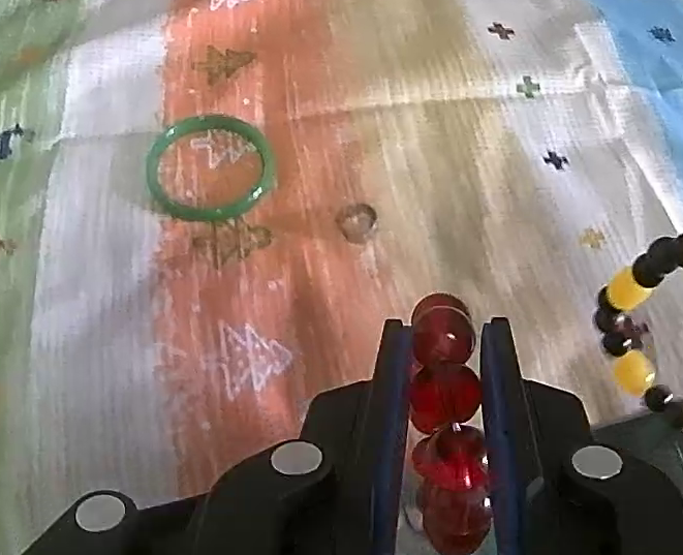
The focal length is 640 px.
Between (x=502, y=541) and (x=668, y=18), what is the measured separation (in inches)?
19.52

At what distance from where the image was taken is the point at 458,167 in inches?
13.74

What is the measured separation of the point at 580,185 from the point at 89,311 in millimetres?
275

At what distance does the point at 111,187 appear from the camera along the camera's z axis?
336 mm

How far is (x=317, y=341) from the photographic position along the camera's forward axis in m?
0.298

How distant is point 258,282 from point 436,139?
0.135 m

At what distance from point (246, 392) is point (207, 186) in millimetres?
120

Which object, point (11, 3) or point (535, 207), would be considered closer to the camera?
point (535, 207)

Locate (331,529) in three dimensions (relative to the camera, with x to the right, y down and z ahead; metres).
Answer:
(-0.002, 0.032, 0.075)

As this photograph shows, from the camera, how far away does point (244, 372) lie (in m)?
0.287

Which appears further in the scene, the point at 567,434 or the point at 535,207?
the point at 535,207

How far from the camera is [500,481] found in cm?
8.0

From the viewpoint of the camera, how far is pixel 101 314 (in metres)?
0.296

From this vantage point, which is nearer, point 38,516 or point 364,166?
point 38,516

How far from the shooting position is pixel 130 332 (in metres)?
0.292

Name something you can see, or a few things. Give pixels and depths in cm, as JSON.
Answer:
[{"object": "bed", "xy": [641, 84], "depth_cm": 38.9}]

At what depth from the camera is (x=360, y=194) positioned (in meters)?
0.340

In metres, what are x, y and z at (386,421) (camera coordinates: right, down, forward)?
(0.006, 0.021, 0.092)
